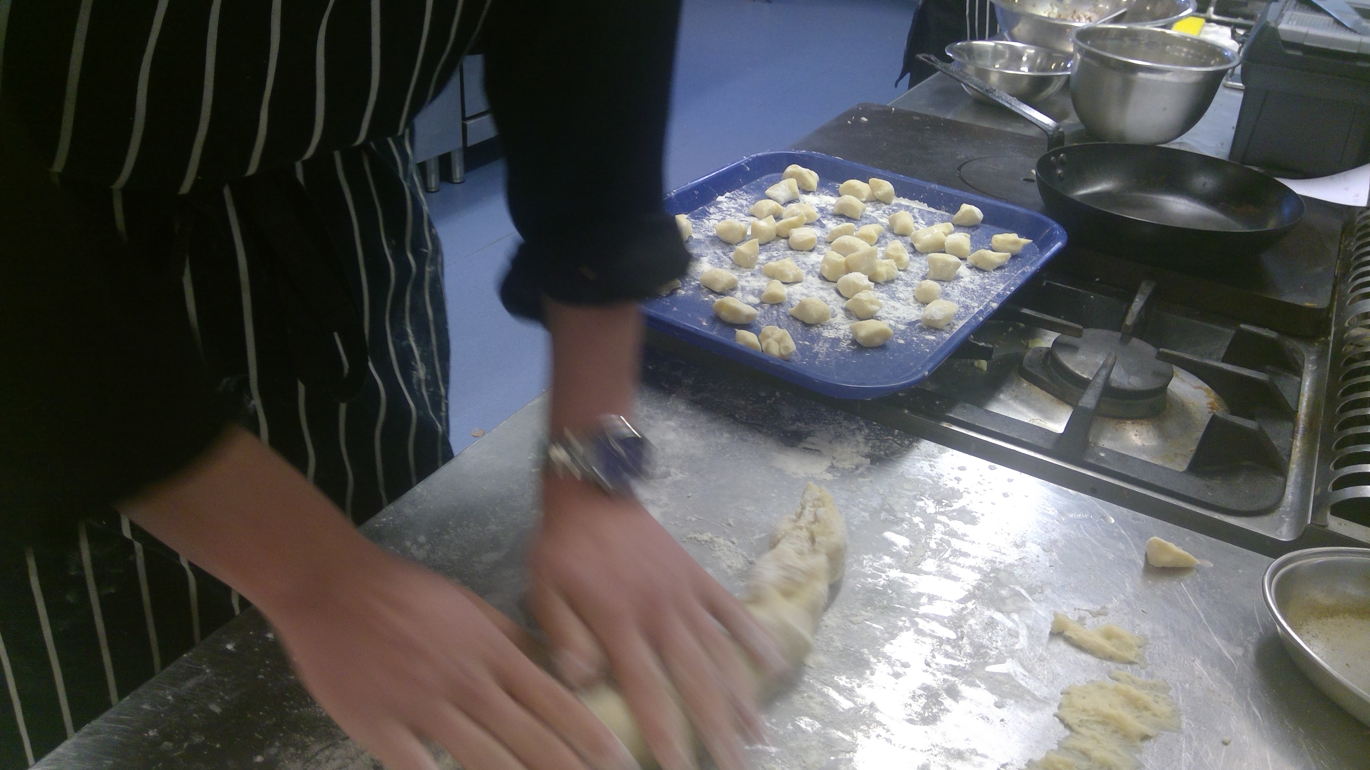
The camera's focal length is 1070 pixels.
From this vantage point, how far off is the blue plastic tray in cm? Reply in plain English. The blue plastic tray lies at roughly 96.1 cm from the camera.
From this vantage point, how far off is the silver wristwatch in cm? Reply in plain English. The silver wristwatch lies at roughly 70.1 cm from the camera.
From this vantage point, how far off is the stainless steel mixing bowl at x=1144, y=81 in cm? Reply in plain English. The stainless steel mixing bowl at x=1144, y=81 lies at roughly 129.0 cm from the camera.
